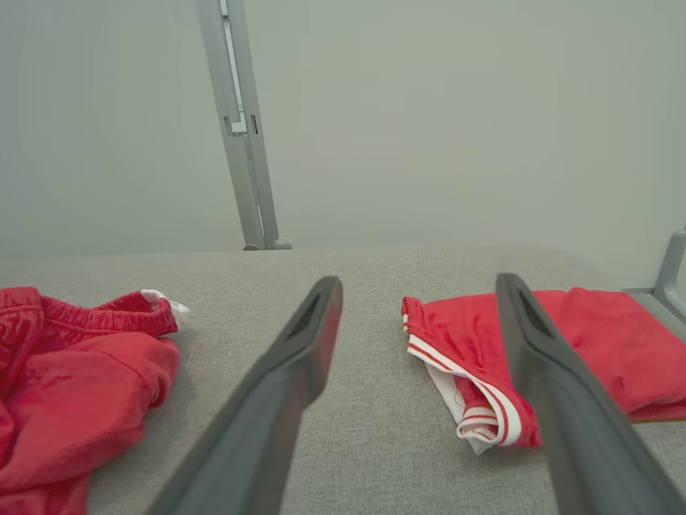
Prompt: Is the separation between the folded red garment @ (602, 351) and the camera under 400 mm?
A. Yes
B. No
Response: A

Prompt: How distant is the crumpled garment @ (35, 384) from the point at (319, 352)?
A. 264 mm
B. 35 mm
C. 68 mm
D. 134 mm
Response: A

Prompt: If I'm looking through this camera, how far away is the crumpled garment @ (35, 384)?
A. 122 mm
B. 265 mm
Response: B

Prompt: Can you tell me which is farther away, the point at (614, 65) or the point at (319, 352)?
A. the point at (319, 352)
B. the point at (614, 65)
Response: B

Prompt: Check whether the distance from the camera to the point at (630, 177) is below 1600 mm.
A. No
B. Yes
Response: B

Prompt: Which sits in front relative to the camera, the point at (625, 249) or the point at (202, 5)?
A. the point at (625, 249)
B. the point at (202, 5)
Response: B

Prompt: How far away from the viewer does the point at (317, 40) sit?
A. 396 mm
B. 715 mm
Response: B

Prompt: How far does the camera sit from the point at (531, 312)?
A. 45 mm
B. 87 mm
Response: B

